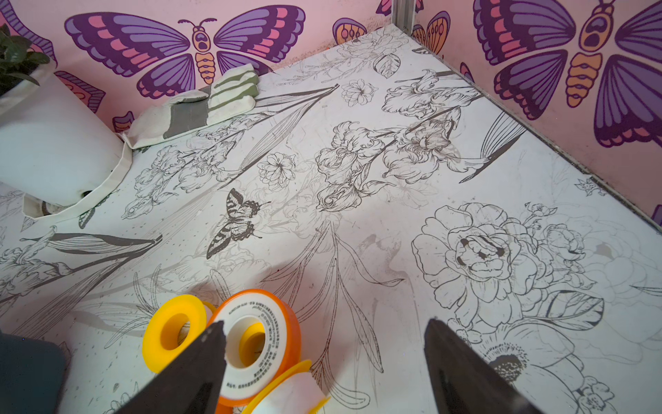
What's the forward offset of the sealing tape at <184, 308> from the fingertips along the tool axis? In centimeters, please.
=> I'd say 9 centimeters.
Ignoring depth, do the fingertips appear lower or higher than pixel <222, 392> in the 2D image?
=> The fingertips are higher in the 2D image.
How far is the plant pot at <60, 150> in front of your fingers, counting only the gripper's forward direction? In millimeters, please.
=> 239 millimeters.
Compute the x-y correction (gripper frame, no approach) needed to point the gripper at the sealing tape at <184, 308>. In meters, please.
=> It's 0.13 meters to the left and 0.09 meters down in the gripper's frame.
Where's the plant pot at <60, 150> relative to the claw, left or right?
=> That's left.
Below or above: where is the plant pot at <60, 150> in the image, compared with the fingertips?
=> The plant pot at <60, 150> appears above the fingertips in the image.
